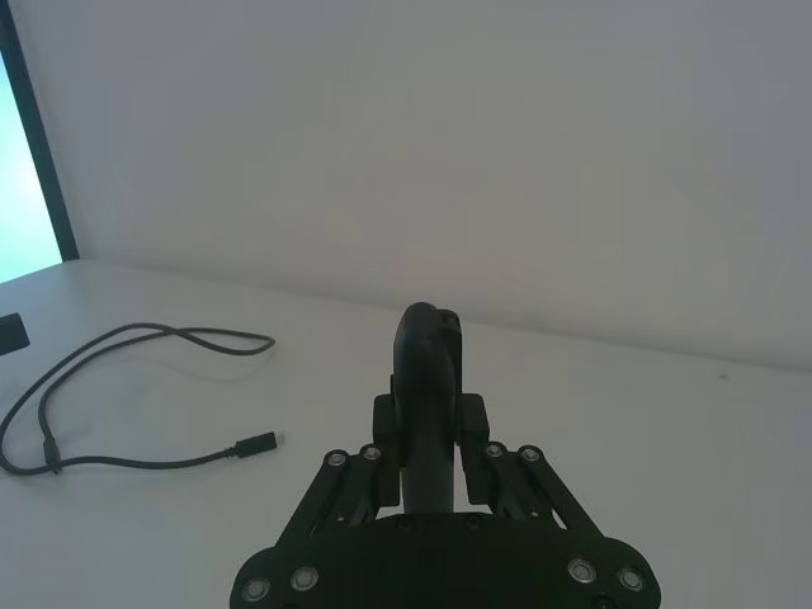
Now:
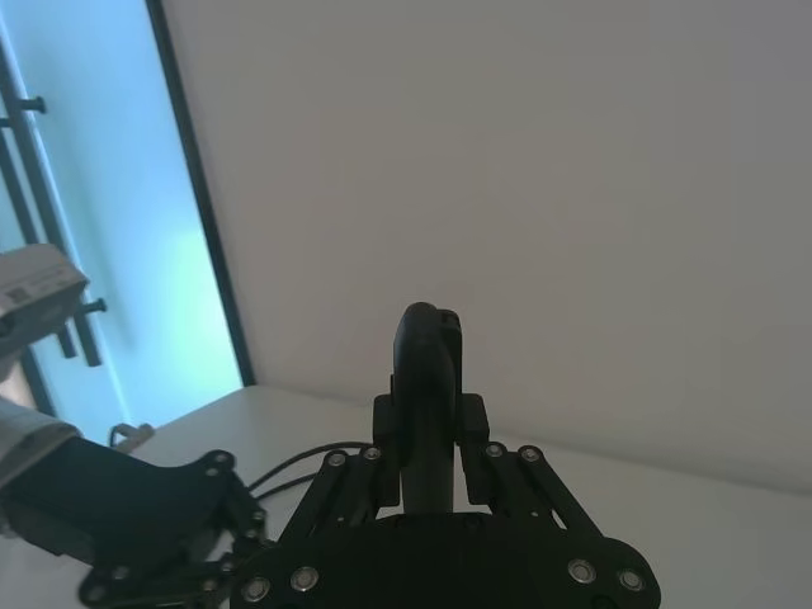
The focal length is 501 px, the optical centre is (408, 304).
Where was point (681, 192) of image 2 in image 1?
[475, 110]
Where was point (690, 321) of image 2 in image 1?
[470, 213]
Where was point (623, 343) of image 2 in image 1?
[422, 228]
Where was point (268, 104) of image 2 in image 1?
out of view
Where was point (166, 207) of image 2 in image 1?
out of view
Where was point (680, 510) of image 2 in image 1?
hidden
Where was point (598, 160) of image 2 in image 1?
[418, 72]
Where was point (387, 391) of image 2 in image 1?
on the gripper
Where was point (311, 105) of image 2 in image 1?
out of view
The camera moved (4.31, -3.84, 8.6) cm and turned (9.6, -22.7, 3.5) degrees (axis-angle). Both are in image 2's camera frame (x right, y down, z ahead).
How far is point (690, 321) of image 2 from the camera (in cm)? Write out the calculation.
In image 1: (470, 213)
Lens distortion: small
With the camera's turn undone = (470, 213) rotated by (-9.6, 22.7, -3.5) degrees = (687, 282)
Disparity in y = 282 - 321 = -39 px
Pixels from centre = 282 - 304 = -22 px
Depth = (focal length × move down - pixels from centre × move ahead) / disparity = (501 × (-3.84) - (-22) × 8.6) / (-39) = (-1923.84 - (-189.2)) / (-39) = -1734.64 / (-39) = 44.5 cm
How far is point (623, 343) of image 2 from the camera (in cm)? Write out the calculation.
In image 1: (422, 228)
Lens distortion: small
With the camera's turn undone = (422, 228) rotated by (-9.6, 22.7, -3.5) degrees = (630, 303)
Disparity in y = 303 - 343 = -40 px
Pixels from centre = 303 - 304 = -1 px
Depth = (focal length × move down - pixels from centre × move ahead) / disparity = (501 × (-3.84) - (-1) × 8.6) / (-40) = (-1923.84 - (-8.6)) / (-40) = -1915.24 / (-40) = 47.9 cm
